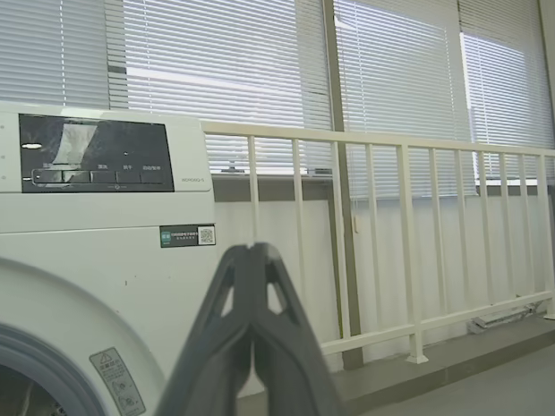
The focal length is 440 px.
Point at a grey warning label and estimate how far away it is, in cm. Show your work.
Pixel: (110, 367)
Opposite edges: (102, 351), (137, 415)
Size in pixels = sqrt((137 - 102)^2 + (415 - 351)^2) = 73 px
Real size: about 7.6 cm
Depth = focal length * real size / size in pixels = 440 * 7.6 / 73 = 45.8 cm
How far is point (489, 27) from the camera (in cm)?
254.0
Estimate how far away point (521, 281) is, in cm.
212.3
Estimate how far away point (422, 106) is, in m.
2.143
